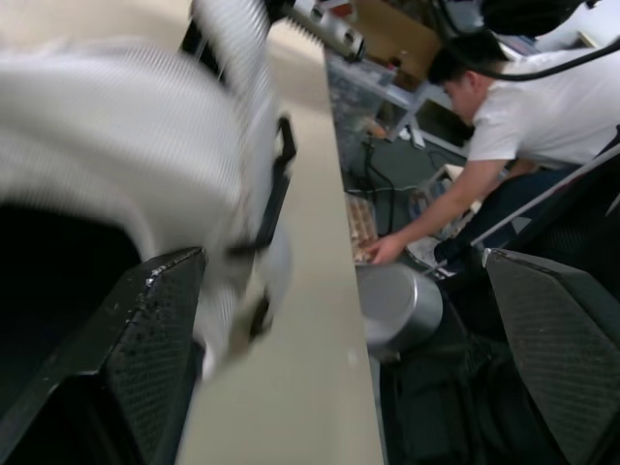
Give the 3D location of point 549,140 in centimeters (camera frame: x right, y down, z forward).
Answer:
(57.9, -22.2, 92.4)

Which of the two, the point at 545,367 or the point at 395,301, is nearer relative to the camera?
the point at 545,367

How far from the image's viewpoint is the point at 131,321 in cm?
6.2

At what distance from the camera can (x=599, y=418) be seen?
0.203 feet

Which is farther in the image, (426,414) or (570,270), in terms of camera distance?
(426,414)

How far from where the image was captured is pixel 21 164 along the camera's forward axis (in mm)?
81

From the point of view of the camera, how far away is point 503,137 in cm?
93.4

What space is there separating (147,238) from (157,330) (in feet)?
0.10

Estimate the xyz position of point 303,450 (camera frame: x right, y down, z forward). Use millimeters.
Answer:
(-3, 78, 135)

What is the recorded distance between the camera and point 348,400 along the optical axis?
15.7cm

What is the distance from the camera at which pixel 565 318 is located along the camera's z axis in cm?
6.9

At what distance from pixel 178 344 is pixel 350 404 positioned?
0.324 ft

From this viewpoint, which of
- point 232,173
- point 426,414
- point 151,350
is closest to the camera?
point 151,350

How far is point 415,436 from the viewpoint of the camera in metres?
0.30

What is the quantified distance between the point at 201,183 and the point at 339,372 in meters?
0.11

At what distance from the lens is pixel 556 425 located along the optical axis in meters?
0.07

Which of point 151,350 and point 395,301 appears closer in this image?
point 151,350

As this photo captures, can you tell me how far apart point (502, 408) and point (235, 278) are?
0.24 m

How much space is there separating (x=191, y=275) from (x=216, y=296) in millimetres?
26

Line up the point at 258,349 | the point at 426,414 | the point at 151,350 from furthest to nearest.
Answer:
1. the point at 426,414
2. the point at 258,349
3. the point at 151,350

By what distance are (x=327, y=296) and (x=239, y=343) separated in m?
0.05

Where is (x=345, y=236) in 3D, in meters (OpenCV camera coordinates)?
(0.019, 0.003, 0.220)

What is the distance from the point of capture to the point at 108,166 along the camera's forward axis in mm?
86
